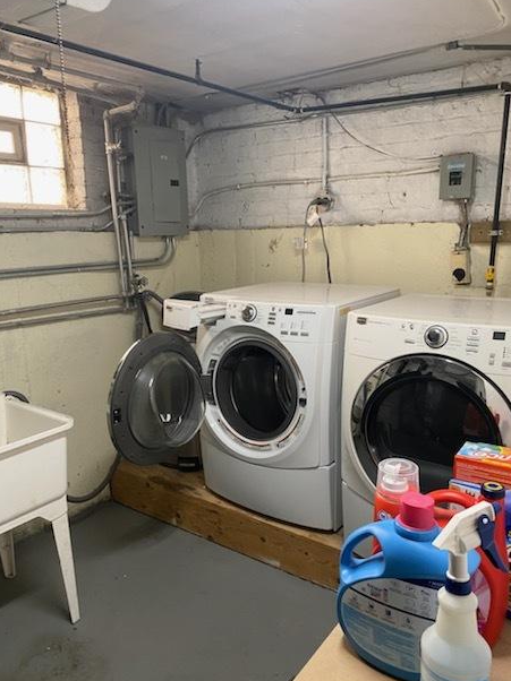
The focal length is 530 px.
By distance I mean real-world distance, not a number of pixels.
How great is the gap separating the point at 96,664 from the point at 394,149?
2.50 meters

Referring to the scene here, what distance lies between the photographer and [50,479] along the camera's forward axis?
5.94 feet

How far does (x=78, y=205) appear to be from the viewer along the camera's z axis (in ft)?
8.88

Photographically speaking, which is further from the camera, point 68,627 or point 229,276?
point 229,276

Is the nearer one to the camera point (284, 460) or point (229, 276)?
point (284, 460)

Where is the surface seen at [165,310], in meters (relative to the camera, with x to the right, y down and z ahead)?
(-0.41, -0.14, 2.40)

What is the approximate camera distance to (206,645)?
6.07 ft

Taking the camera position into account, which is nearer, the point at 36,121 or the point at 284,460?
the point at 284,460

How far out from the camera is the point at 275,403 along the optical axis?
2.36 m

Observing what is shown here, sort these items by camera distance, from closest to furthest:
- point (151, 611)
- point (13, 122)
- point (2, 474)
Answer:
1. point (2, 474)
2. point (151, 611)
3. point (13, 122)

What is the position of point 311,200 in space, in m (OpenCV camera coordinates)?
(0.30, -0.76, 2.89)

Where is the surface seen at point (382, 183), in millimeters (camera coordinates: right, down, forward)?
(630, -779, 2647)

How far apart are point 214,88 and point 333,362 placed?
138 cm

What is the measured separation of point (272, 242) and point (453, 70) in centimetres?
122

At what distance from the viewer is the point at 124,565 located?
2311 millimetres

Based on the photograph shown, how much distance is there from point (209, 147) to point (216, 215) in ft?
1.33

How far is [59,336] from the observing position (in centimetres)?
260

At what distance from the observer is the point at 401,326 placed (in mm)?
1783

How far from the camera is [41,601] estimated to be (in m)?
2.08

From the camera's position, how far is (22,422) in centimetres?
206

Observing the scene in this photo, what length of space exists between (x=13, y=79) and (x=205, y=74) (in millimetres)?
856

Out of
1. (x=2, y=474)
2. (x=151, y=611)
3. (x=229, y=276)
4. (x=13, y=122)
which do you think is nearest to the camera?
(x=2, y=474)

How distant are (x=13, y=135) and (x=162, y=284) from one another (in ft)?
3.56
